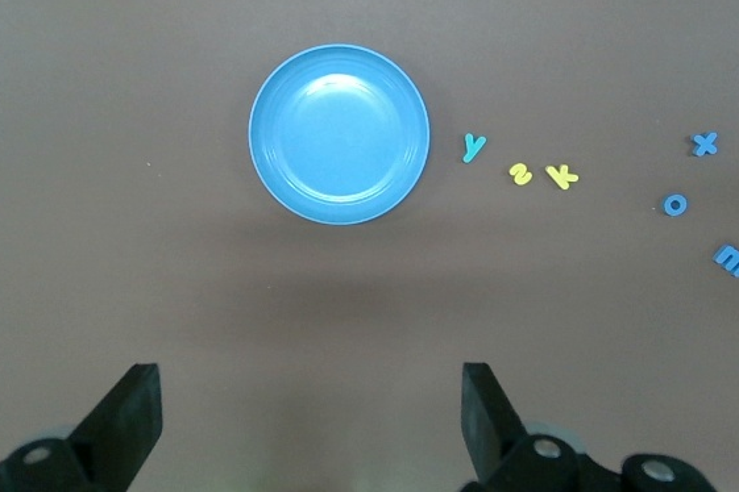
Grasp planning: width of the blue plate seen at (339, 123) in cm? about 19.6 cm
